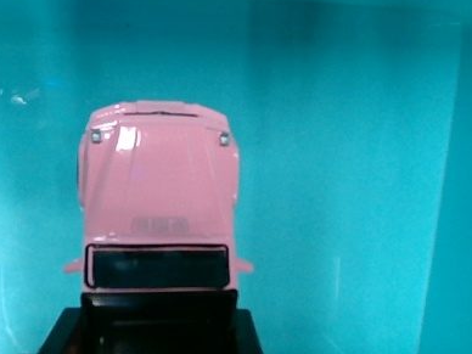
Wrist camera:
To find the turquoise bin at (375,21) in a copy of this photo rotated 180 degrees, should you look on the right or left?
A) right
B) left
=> B)
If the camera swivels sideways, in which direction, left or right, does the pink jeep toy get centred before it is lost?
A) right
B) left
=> B)
